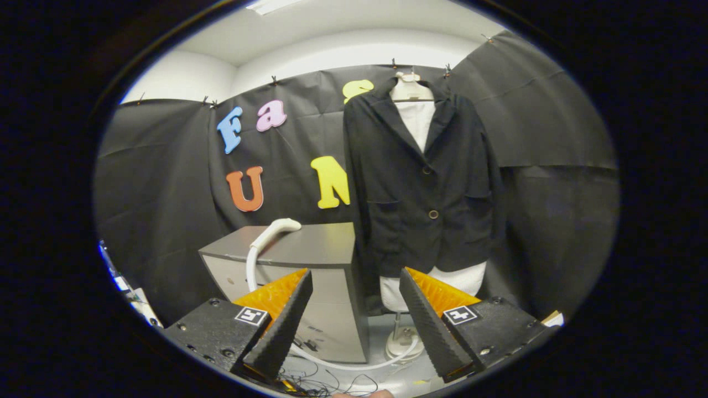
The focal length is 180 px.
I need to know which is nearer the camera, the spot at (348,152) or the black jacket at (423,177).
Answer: The black jacket at (423,177)
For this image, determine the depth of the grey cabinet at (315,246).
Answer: 479 millimetres
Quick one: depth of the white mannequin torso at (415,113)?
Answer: 414 millimetres
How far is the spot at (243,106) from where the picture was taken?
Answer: 811 millimetres
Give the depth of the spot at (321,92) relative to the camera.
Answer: 824 millimetres
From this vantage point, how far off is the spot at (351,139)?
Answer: 460 millimetres
